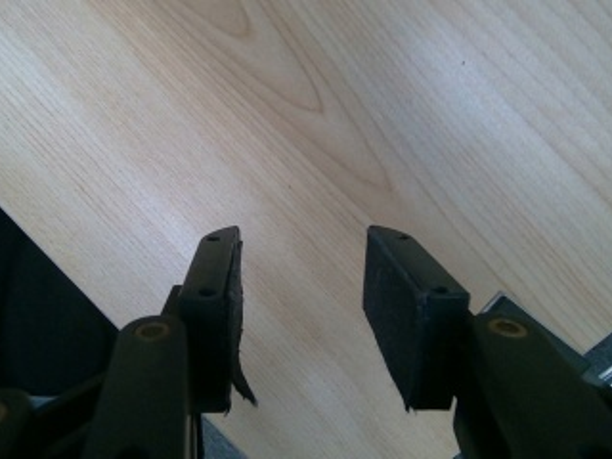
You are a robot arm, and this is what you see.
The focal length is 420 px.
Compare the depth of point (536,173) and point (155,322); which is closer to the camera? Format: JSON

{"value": "point (155,322)"}

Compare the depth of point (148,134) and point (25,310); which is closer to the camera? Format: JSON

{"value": "point (148,134)"}

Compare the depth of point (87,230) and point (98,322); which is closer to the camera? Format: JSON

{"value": "point (87,230)"}

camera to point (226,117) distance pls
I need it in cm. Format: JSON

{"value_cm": 15.8}

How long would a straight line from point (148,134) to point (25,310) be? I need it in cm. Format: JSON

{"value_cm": 13.0}

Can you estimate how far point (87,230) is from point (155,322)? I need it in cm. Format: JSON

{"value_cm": 11.0}

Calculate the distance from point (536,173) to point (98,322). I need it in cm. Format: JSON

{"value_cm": 21.5}

